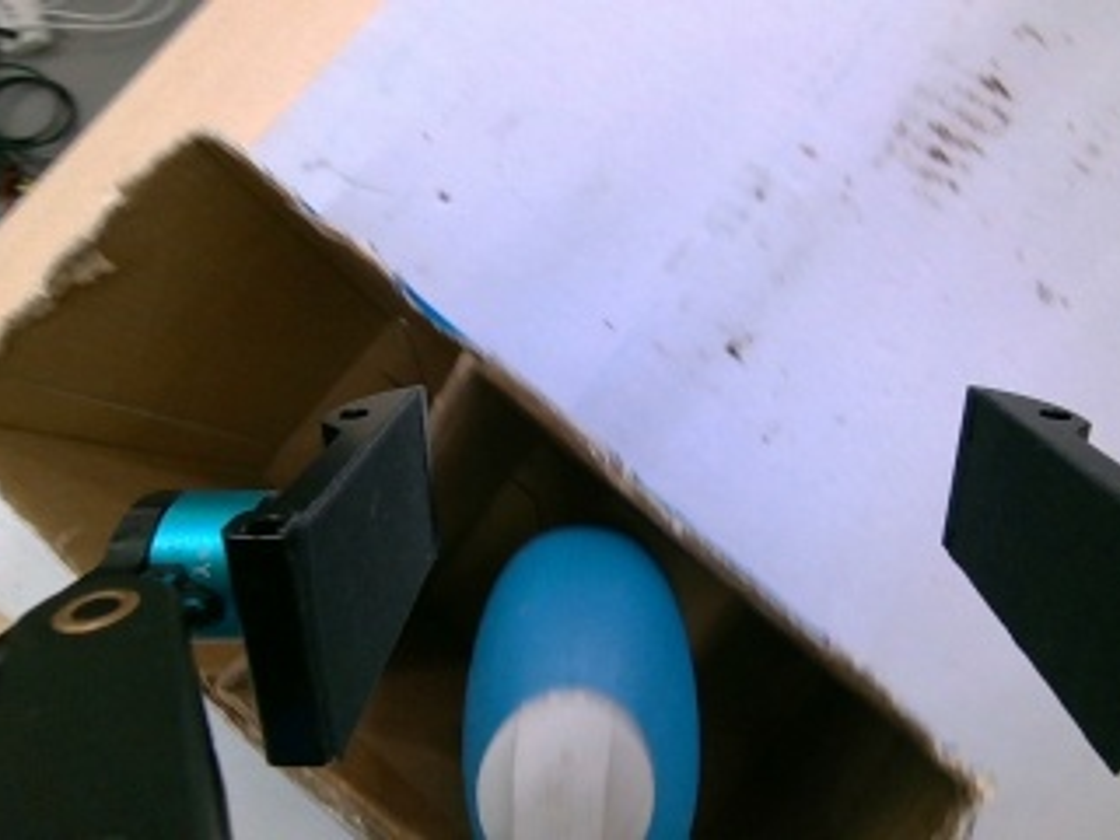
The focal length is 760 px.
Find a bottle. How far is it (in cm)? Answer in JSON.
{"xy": [586, 659], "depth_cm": 15.6}
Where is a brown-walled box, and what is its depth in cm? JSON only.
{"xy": [110, 383], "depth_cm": 23.1}
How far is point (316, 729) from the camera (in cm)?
7.5
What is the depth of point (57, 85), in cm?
111.9
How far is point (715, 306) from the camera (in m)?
0.347
